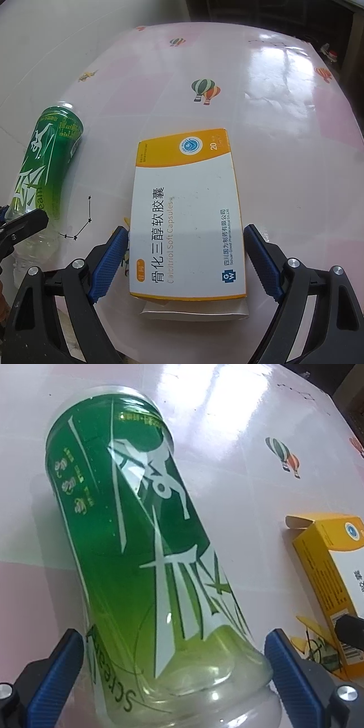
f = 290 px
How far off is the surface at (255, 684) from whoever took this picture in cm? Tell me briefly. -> It's about 9.1 cm away.
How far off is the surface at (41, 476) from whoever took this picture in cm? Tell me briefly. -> It's about 16.9 cm away.
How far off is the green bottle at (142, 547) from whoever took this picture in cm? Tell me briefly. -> It's about 10.6 cm away.
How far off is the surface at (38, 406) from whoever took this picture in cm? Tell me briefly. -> It's about 19.9 cm away.
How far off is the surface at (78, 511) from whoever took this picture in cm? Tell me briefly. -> It's about 11.6 cm away.
